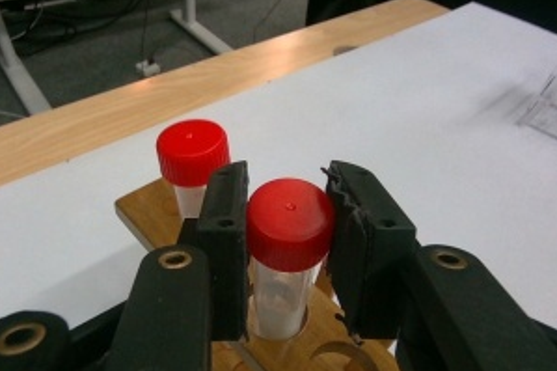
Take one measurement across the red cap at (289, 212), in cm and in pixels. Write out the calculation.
Physical span ≈ 2.2 cm
Opposite edges: (289, 179), (289, 271)
Apparent span = 271 - 179 = 92 px
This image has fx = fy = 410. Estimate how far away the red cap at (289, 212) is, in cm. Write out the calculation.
Distance from the camera = focal length · physical span / apparent span = 410 · 2.2 / 92 = 9.8 cm
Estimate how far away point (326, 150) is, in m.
0.330
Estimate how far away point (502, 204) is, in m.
0.300
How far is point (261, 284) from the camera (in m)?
0.095
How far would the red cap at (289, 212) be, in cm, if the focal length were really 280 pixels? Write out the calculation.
Distance from the camera = focal length · physical span / apparent span = 280 · 2.2 / 92 = 6.7 cm
